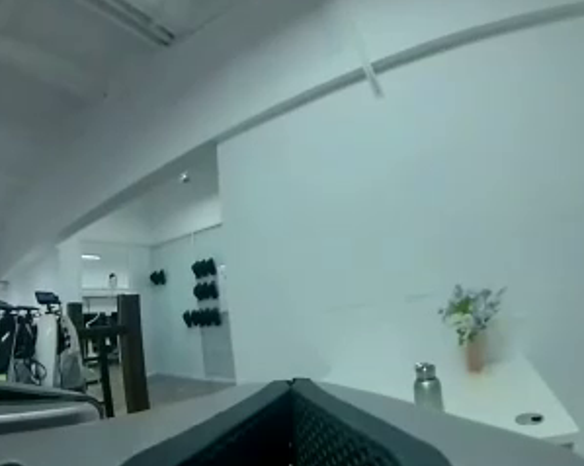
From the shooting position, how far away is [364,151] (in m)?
1.338

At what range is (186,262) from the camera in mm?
4802

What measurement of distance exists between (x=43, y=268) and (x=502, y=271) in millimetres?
5473

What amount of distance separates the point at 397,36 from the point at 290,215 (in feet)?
3.493

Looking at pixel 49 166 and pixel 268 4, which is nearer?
pixel 268 4

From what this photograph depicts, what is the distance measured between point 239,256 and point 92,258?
4.209 metres

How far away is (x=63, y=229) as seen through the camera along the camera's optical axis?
126.59 inches

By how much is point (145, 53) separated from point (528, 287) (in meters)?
3.540

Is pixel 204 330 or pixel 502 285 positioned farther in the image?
pixel 204 330

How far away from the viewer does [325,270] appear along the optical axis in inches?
53.66

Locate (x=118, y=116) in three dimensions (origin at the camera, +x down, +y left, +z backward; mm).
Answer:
(-1229, 1813, -2694)

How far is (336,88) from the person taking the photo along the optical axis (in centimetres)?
145.9

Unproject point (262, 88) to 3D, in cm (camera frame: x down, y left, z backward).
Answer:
(-87.2, 17.5, -166.4)

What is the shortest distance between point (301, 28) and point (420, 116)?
3.144 ft

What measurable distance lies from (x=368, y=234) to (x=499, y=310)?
61.7 centimetres

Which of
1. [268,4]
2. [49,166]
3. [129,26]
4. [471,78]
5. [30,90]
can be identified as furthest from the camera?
[49,166]

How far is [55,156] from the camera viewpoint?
3669 mm

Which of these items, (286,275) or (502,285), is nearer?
(502,285)

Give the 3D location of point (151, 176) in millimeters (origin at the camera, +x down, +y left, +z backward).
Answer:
(-462, 1140, -2230)

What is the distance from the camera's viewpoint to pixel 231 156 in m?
1.796

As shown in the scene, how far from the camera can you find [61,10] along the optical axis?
1796 mm

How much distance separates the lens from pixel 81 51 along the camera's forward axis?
236.0cm

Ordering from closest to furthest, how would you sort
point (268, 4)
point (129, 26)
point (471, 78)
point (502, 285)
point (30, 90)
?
1. point (502, 285)
2. point (471, 78)
3. point (268, 4)
4. point (129, 26)
5. point (30, 90)
